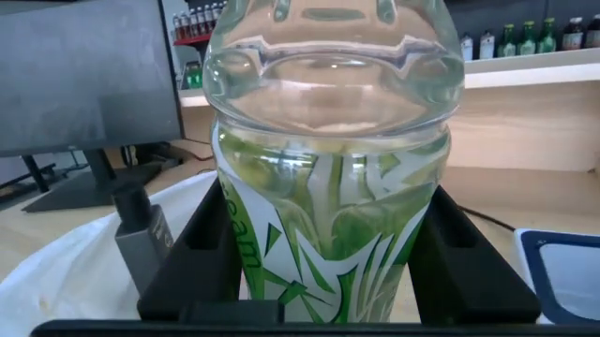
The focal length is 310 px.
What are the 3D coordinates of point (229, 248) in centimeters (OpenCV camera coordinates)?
(-1.9, 2.2, 8.3)

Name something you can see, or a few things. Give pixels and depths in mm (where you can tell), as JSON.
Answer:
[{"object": "green bottle", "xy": [327, 111]}, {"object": "scanner", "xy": [562, 271], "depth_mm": 203}]

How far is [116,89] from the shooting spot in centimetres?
58.9

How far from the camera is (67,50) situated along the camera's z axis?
0.59 m

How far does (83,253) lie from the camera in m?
0.33

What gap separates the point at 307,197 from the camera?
71 mm

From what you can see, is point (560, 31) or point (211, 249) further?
point (560, 31)

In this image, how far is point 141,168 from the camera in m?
0.73

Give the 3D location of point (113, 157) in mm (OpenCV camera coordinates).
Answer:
(-459, -26, 755)

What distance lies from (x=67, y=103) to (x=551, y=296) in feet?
2.58

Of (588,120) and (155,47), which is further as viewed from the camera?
(155,47)

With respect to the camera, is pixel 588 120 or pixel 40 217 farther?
pixel 40 217

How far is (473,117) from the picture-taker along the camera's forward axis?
0.46 metres

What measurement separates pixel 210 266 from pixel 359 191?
0.135ft

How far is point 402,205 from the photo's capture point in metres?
0.07

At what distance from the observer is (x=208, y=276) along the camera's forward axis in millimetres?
73

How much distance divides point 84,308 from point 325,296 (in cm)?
34.5
